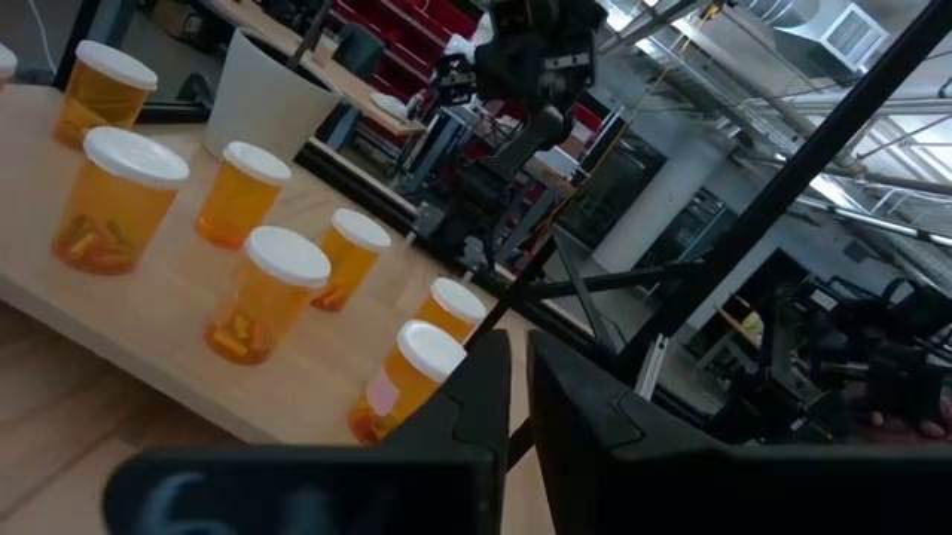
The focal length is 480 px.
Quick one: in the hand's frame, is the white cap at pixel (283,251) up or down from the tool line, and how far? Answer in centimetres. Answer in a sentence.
For the arm to point straight at the white cap at pixel (283,251), its up/down shift in the gripper's frame is 2.0 centimetres down.

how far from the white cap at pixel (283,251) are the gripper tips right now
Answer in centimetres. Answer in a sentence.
The Euclidean distance from the gripper fingertips to the white cap at pixel (283,251) is 18.2 centimetres.

